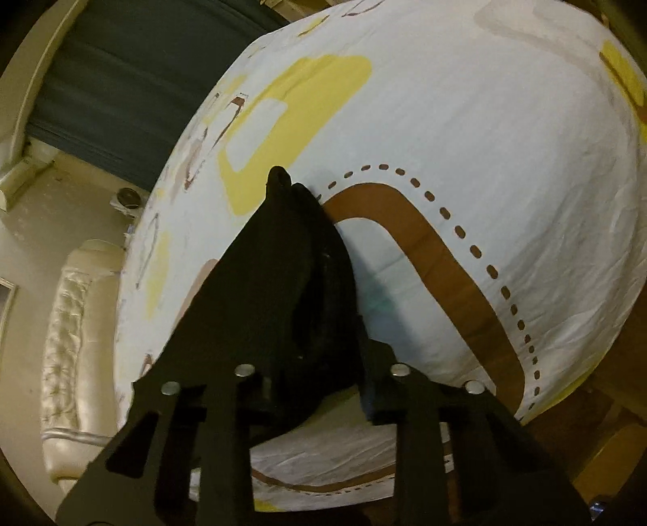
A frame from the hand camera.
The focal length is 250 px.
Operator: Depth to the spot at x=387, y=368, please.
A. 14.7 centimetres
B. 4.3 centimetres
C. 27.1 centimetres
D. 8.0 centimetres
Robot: D
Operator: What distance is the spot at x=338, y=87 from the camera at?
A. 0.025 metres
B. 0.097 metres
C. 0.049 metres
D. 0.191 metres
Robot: D
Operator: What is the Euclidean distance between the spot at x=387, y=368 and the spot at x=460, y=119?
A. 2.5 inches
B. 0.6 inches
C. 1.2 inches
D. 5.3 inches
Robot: D
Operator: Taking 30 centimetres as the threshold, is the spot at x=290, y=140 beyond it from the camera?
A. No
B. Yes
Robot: A
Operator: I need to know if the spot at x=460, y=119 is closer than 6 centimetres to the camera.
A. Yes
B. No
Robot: B
